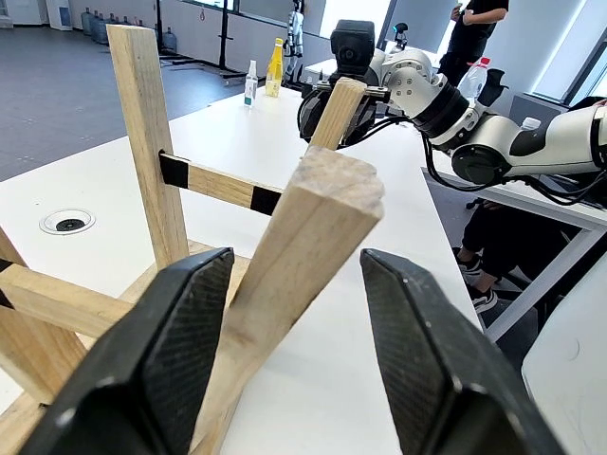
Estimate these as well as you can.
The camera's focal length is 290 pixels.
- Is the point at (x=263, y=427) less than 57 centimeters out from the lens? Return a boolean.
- True
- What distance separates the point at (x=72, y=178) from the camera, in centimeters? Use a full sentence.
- Relative to the camera, the point at (x=72, y=178) sits at a depth of 44.7 centimeters.
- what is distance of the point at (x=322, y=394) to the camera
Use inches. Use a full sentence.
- Measured from the camera, the point at (x=322, y=394) is 10.5 inches away.
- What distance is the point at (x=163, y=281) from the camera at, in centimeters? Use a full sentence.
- The estimated depth of the point at (x=163, y=281) from the camera is 6.8 centimeters.
